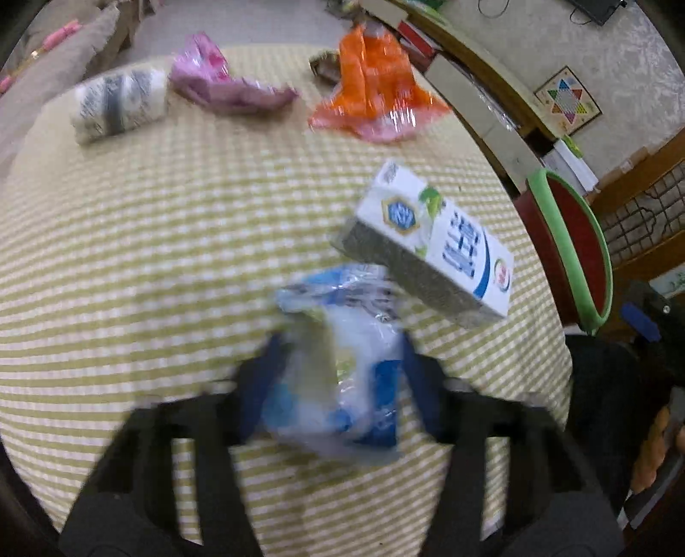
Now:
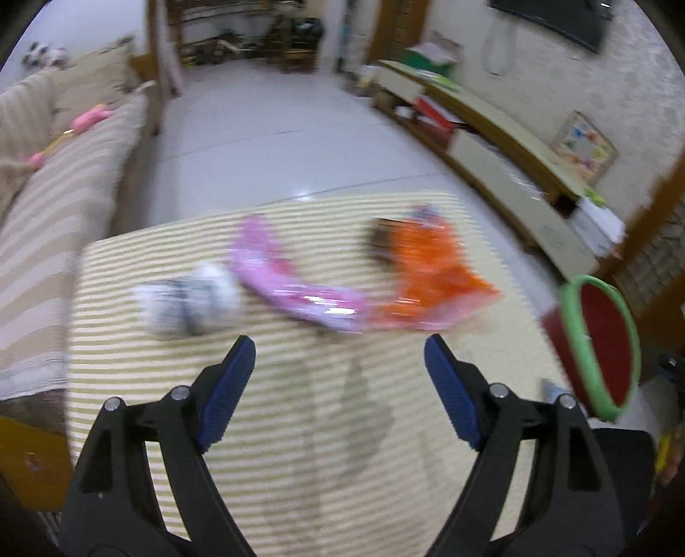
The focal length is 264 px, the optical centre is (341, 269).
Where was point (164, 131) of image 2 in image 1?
[135, 45]
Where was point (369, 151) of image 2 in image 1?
hidden
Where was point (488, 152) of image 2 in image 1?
[466, 79]
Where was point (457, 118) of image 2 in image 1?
[439, 46]
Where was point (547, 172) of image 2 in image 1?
[524, 107]
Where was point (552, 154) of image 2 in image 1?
[533, 97]
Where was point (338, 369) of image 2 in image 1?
[254, 153]
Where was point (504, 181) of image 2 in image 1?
[478, 108]
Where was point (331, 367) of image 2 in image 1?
[246, 150]
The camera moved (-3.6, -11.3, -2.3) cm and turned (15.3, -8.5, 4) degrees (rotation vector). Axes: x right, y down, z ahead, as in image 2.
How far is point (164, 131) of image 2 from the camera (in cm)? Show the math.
Match in image 1: (135, 45)
Lens distortion: too large to triangulate
Depth ~ 128.0 cm
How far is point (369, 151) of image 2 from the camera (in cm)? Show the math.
Match in image 1: hidden, so can't triangulate
Depth ~ 129.1 cm
